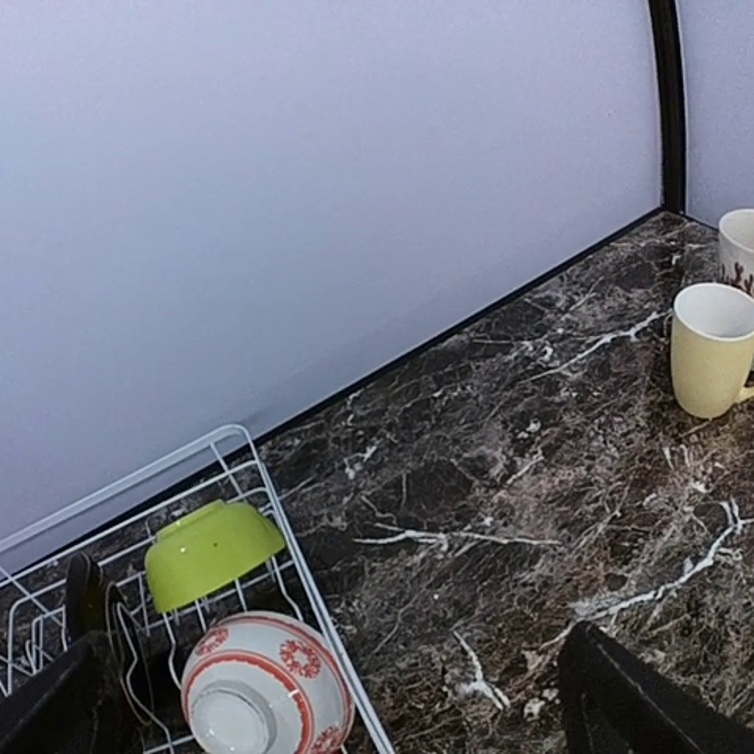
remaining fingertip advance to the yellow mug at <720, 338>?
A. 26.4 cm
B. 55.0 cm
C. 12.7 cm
A
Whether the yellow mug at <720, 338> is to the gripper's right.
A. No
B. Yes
B
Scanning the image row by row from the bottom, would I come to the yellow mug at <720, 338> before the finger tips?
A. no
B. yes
A
